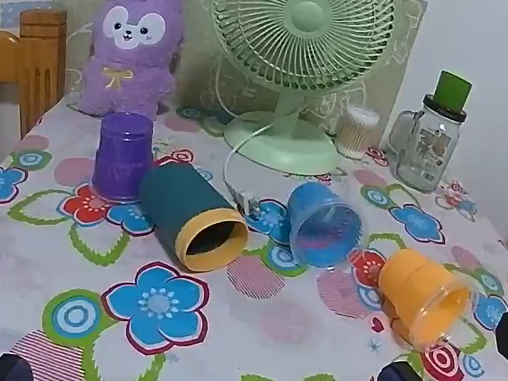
If this photo were flipped horizontally, which side would the green lid be on, left or right?
left

In the camera's image, would moving the purple plush toy straight to the right head it toward the green lid?
yes

Suppose the orange cup @ (428, 299) stays put and the purple cup @ (122, 158) is blown away from it. Would the purple cup @ (122, 158) drift to the right in the photo?
no

If pixel rows were numbered from the bottom of the photo upward, which of the green lid or the purple plush toy would sit on a higher-numbered row?
the purple plush toy

To touch the orange cup @ (428, 299), would the camera have to travel farther than the purple plush toy is from it?
no

If the items were numbered upward starting from the bottom of the picture, which of the green lid or the purple cup @ (122, 158) gets the larger number?
the green lid

